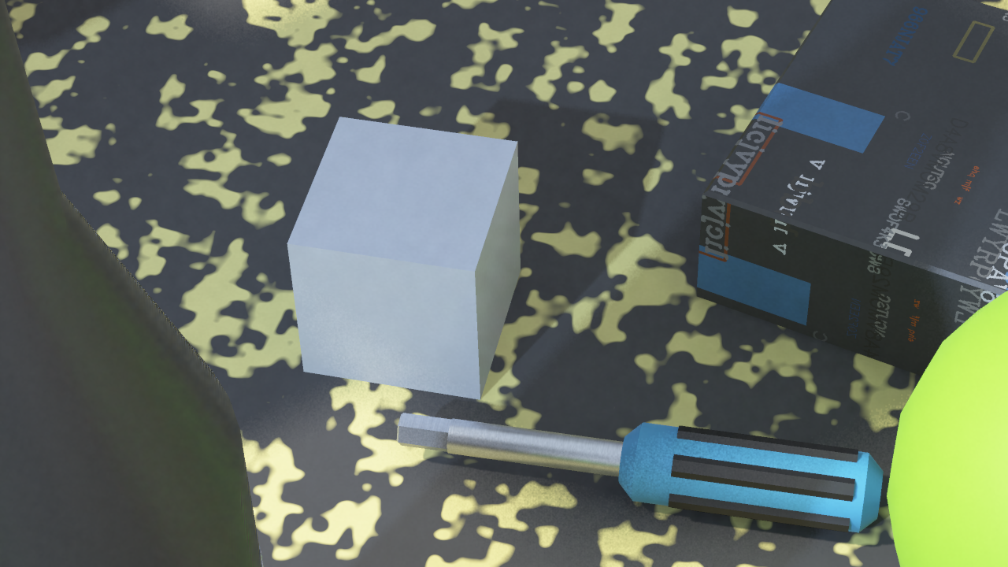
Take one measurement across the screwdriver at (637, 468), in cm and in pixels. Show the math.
Physical size ≈ 1.5 cm
Edges: (633, 500), (644, 422)
Size in the image = √((644 - 633)² + (500 - 422)²) = 79 px
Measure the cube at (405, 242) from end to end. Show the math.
Physical size ≈ 5.2 cm
Edges: (383, 383), (424, 128)
Size in the image = √((424 - 383)² + (383 - 128)²) = 258 px
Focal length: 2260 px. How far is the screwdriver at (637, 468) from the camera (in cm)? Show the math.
Distance = focal length · physical size / size in the image = 2260 · 1.5 / 79 = 42.9 cm
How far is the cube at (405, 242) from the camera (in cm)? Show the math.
Distance = focal length · physical size / size in the image = 2260 · 5.2 / 258 = 45.6 cm
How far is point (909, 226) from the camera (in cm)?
43.8
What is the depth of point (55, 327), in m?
0.230
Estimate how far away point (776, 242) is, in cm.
44.5
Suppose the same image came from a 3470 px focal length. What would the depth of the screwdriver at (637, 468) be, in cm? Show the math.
Distance = focal length · physical size / size in the image = 3470 · 1.5 / 79 = 65.9 cm
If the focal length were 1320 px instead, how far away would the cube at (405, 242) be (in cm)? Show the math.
Distance = focal length · physical size / size in the image = 1320 · 5.2 / 258 = 26.6 cm
